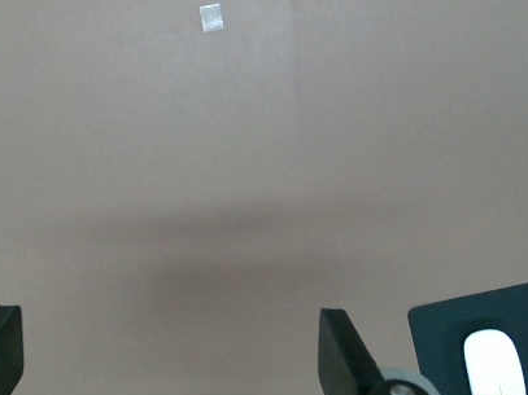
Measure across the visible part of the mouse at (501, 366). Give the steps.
True size: about 5.7 cm
Edge pixels: (467, 372), (520, 363)
Size in the image = sqrt((520 - 467)^2 + (372 - 363)^2) = 54 px
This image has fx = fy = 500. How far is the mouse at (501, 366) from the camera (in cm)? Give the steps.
Distance from the camera = focal length * true size / size in the image = 500 * 5.7 / 54 = 52.8 cm
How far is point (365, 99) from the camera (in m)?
0.570
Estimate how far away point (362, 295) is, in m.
0.584
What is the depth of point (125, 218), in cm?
59.7
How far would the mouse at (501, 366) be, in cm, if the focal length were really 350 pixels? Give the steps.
Distance from the camera = focal length * true size / size in the image = 350 * 5.7 / 54 = 36.9 cm
